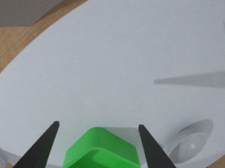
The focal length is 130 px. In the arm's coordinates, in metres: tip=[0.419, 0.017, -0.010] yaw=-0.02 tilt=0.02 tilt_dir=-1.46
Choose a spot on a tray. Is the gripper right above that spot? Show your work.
Tray: pixel (100, 161)
Going straight down, the gripper lands at: (100, 84)
Gap right in the image ≈ 0.006 m
Gap up in the image ≈ -0.160 m
Image right, in the arm's axes = (cos(yaw), sin(yaw)) = (cos(-0.02), sin(-0.02)) = (1.000, -0.020)
Image up, in the arm's axes = (-sin(yaw), cos(yaw)) = (0.020, 1.000)
Move = gap right × image right + gap up × image up = 0.006 × (1.000, -0.020) + (-0.160) × (0.020, 1.000) = (0.003, -0.160) m
New position = tip + move = (0.419, 0.017) + (0.003, -0.160) = (0.422, -0.143) m
Distance to move = √(0.003² + (-0.160)²) = 0.160 m
Lined up (within 0.02 m)? 0.160 ≥ 0.02, so no
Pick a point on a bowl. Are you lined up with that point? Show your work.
Bowl: pixel (186, 145)
Going straight down, the gripper lands at: (100, 84)
Gap right in the image ≈ 0.181 m
Gap up in the image ≈ -0.120 m
Image right, in the arm's axes = (cos(yaw), sin(yaw)) = (cos(-0.02), sin(-0.02)) = (1.000, -0.020)
Image up, in the arm's axes = (-sin(yaw), cos(yaw)) = (0.020, 1.000)
Move = gap right × image right + gap up × image up = 0.181 × (1.000, -0.020) + (-0.120) × (0.020, 1.000) = (0.179, -0.124) m
New position = tip + move = (0.419, 0.017) + (0.179, -0.124) = (0.598, -0.107) m
Distance to move = √(0.179² + (-0.124)²) = 0.218 m
Lined up (within 0.02 m)? 0.218 ≥ 0.02, so no
